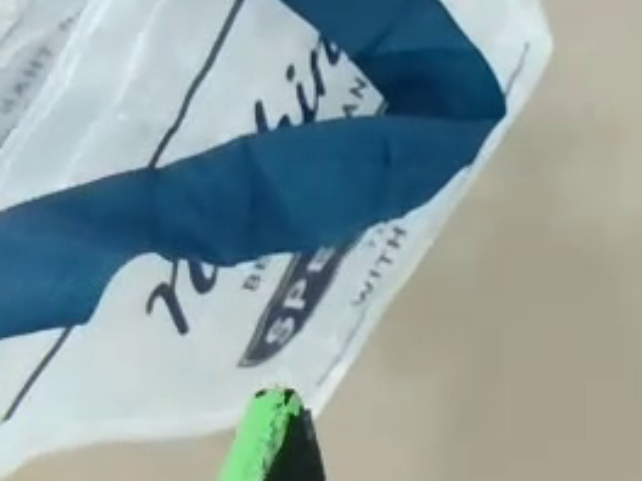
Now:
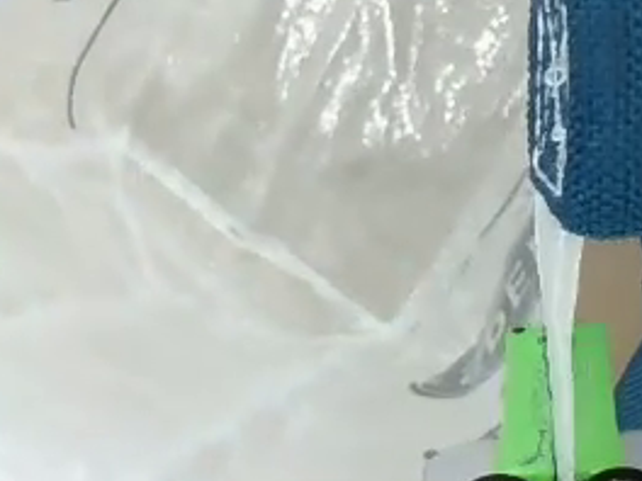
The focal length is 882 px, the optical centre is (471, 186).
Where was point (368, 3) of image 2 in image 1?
hidden
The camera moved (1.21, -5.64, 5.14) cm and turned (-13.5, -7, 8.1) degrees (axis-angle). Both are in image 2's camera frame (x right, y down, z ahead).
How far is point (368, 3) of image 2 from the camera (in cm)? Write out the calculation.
Match in image 1: hidden, so can't triangulate
Depth: about 38.9 cm
